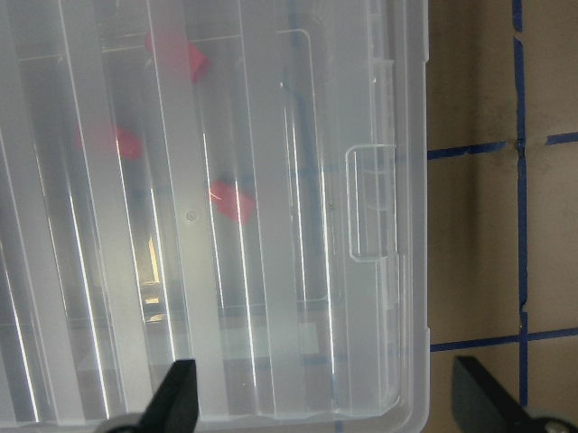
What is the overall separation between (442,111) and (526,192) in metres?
0.136

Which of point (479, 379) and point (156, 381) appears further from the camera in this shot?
point (156, 381)

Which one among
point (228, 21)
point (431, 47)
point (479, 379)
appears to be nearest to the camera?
point (479, 379)

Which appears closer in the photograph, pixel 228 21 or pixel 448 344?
pixel 228 21

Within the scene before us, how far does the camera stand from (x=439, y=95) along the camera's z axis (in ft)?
1.510

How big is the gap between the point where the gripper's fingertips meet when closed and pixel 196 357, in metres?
0.260

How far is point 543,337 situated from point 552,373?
53mm

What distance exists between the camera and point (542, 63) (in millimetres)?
452

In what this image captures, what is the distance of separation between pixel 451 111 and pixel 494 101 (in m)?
0.048

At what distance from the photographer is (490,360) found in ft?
1.711

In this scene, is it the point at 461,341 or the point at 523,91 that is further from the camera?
the point at 461,341

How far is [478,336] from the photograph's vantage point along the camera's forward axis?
51.5 cm

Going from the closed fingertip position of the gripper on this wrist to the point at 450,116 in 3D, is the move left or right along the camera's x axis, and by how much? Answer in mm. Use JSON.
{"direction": "right", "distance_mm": 163}

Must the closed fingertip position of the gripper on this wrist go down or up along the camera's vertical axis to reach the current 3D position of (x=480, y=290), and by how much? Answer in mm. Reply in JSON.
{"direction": "down", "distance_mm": 32}

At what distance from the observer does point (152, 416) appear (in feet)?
0.362

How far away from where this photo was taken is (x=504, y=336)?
51.5 cm

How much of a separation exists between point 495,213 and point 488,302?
0.363 feet

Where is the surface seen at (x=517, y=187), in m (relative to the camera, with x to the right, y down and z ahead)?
(0.257, -0.031, 0.479)

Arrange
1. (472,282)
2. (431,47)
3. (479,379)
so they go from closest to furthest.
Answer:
1. (479,379)
2. (431,47)
3. (472,282)

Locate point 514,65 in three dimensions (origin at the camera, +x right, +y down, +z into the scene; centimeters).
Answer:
(23.9, -16.2, 45.3)

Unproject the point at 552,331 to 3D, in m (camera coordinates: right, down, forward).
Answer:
(0.318, 0.146, 0.513)

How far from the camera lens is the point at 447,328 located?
1.686 ft

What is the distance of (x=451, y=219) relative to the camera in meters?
0.487

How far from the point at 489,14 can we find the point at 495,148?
142 millimetres

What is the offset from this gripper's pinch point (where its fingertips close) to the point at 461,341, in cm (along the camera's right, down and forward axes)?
(19.7, 9.9, 35.7)

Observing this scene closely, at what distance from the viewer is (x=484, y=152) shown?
47.2 centimetres

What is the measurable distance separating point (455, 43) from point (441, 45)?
16 mm
